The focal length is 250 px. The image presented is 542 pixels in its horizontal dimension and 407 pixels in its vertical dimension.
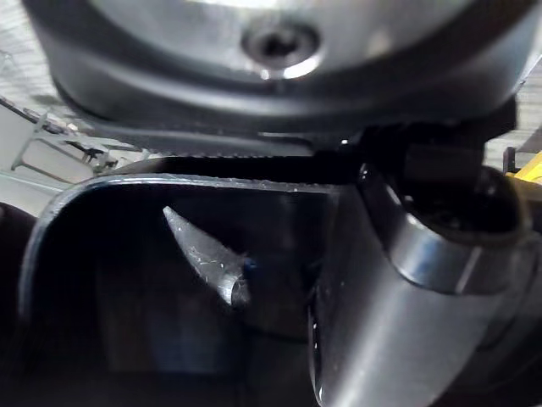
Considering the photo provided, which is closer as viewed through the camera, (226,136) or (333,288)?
(226,136)

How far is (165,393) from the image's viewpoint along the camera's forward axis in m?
0.11

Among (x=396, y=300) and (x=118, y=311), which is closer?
(x=396, y=300)

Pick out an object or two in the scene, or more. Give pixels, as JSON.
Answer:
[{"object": "housing", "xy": [128, 281]}]

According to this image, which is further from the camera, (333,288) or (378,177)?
(333,288)

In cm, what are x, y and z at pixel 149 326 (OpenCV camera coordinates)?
(-6.1, 5.1, 11.7)

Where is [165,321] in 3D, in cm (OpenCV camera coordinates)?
(-5.5, 5.0, 12.0)

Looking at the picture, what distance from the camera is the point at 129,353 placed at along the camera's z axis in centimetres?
11.1

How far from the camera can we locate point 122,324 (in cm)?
11.0

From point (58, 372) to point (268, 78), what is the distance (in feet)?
0.37

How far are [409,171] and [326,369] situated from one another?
0.199 feet

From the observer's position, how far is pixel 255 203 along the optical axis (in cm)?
10.7

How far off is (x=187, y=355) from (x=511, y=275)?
0.13 m

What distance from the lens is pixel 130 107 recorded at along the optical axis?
48 mm

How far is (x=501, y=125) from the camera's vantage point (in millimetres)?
44

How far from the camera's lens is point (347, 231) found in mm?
64

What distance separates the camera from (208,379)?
12.4 cm

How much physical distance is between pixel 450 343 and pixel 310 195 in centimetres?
7.0
